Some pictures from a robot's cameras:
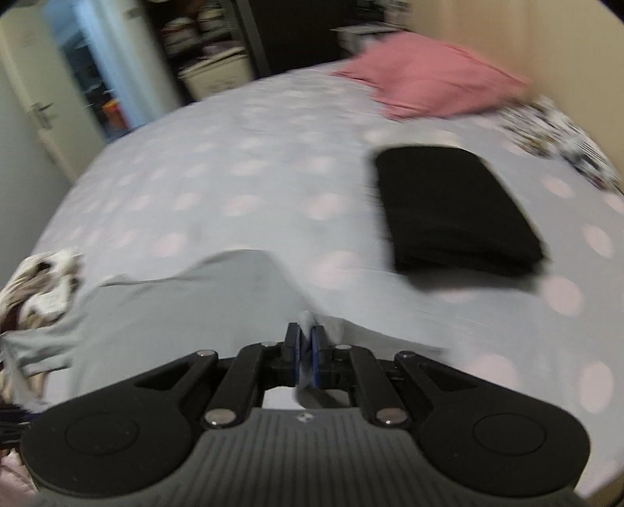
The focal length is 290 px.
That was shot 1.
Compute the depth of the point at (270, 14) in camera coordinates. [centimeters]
159.6

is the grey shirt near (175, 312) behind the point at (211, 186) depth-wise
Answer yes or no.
no

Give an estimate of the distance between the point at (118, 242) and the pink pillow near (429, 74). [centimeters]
92.6

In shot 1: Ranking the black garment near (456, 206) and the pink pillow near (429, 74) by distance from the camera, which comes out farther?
pink pillow

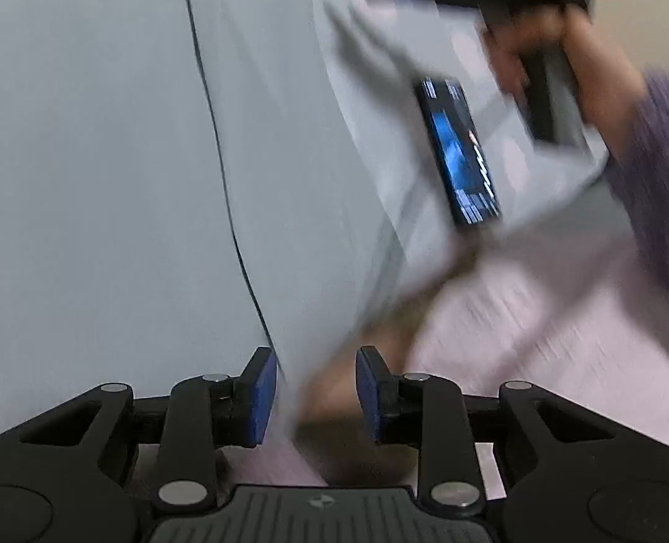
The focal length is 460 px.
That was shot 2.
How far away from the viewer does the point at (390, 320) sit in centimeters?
34.1

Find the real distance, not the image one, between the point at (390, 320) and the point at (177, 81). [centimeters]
22.1

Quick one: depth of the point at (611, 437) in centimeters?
7.0

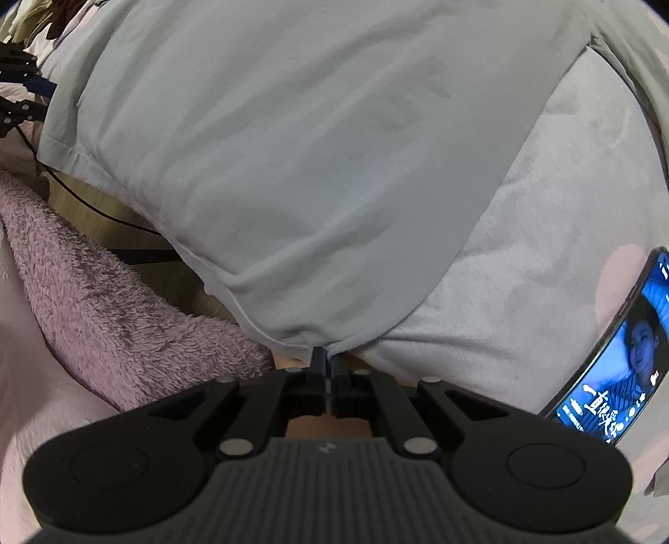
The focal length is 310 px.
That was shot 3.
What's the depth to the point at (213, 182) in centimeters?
16.0

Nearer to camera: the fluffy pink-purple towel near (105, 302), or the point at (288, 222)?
point at (288, 222)

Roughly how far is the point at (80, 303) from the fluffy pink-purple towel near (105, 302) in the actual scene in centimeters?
2.4

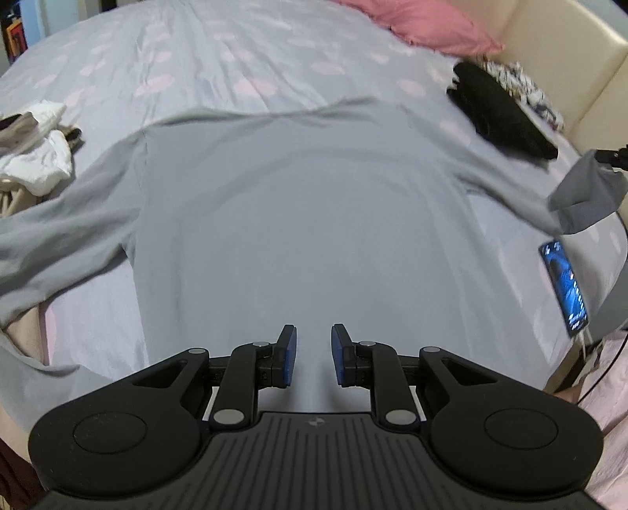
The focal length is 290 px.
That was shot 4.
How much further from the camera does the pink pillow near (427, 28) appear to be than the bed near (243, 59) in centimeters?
22.7

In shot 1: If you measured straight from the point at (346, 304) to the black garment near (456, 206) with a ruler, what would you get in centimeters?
19.8

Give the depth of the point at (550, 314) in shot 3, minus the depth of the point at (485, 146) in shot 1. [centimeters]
-41.1

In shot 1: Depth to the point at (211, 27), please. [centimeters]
172.8

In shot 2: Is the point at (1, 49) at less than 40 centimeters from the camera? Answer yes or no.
yes

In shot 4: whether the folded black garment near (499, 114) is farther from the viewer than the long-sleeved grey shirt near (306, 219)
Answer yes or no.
yes

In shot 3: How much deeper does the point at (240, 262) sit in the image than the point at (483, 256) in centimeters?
2.3

